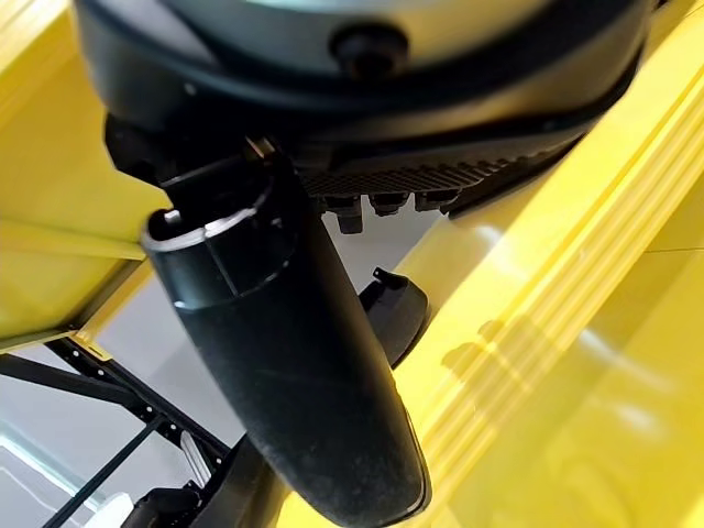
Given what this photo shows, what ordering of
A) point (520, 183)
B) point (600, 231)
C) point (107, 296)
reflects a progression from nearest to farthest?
point (600, 231) < point (520, 183) < point (107, 296)

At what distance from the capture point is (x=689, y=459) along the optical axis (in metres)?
0.344

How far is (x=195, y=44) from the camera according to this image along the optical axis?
0.137 feet

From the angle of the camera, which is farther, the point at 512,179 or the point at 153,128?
the point at 512,179

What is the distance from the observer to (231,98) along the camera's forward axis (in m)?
0.046

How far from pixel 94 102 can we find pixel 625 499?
66.2cm

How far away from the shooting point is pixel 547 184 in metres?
0.345

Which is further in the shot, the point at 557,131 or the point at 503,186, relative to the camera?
the point at 503,186

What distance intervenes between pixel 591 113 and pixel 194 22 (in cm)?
6.1

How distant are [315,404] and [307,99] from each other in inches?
2.00

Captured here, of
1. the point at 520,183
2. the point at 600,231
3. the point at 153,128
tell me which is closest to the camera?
the point at 153,128

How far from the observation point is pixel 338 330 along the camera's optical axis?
61 mm

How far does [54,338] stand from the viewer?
534 mm

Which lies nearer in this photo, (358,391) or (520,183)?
(358,391)

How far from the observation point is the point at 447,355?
266 mm

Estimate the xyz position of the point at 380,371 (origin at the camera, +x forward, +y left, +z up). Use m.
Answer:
(0.069, -0.006, -0.020)

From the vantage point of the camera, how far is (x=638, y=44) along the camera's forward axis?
5.3cm

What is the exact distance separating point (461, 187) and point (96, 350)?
0.721 meters

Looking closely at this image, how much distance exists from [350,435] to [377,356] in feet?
0.053

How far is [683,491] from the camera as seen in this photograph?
0.331 m

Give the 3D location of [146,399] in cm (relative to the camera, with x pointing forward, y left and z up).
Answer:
(62.0, 38.3, -23.3)

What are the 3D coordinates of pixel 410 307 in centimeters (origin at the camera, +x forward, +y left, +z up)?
(33.1, -6.0, -3.2)
